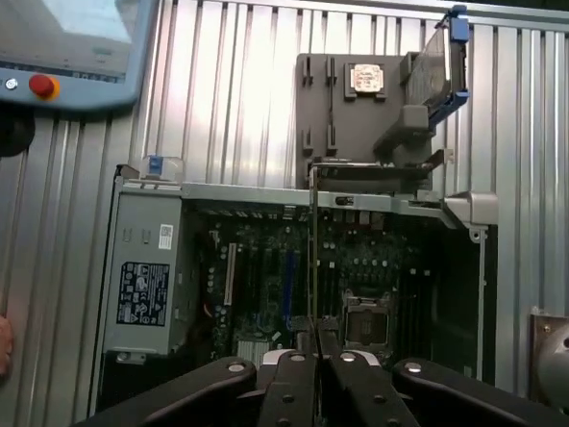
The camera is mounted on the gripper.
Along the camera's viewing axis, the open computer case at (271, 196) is 40.3 centimetres out.
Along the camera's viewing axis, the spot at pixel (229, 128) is 58.3 centimetres out.
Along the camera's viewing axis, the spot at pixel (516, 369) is 55.7 centimetres out.
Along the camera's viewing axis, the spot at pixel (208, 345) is 49.5 centimetres out.
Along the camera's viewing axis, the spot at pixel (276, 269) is 54.5 centimetres out.
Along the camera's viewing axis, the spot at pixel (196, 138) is 58.0 centimetres out.
